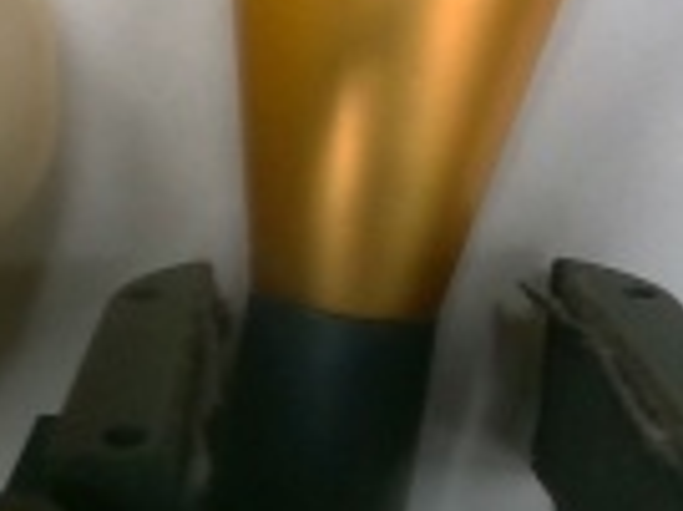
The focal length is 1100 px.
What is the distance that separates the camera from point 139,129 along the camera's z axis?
10.2 centimetres

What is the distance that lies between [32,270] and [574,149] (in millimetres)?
52

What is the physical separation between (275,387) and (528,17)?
33 millimetres

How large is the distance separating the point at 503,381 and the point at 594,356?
2.8cm

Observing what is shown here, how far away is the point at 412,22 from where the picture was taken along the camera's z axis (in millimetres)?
75

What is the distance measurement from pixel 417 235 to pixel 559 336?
0.02 meters

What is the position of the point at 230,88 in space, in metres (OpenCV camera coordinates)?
(-0.010, -0.015, 0.102)

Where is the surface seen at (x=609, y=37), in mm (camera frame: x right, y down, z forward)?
(25, -20, 104)

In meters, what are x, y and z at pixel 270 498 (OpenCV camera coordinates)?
(-0.006, 0.019, 0.086)

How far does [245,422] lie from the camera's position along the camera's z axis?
86mm

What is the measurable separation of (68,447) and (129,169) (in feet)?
0.14

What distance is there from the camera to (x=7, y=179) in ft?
0.33

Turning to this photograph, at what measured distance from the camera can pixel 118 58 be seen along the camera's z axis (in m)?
0.10

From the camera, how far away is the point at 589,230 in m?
0.11

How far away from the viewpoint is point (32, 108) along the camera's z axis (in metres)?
0.10

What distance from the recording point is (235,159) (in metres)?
0.10

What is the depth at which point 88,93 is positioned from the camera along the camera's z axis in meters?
0.10

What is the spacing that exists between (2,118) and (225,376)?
3.3cm
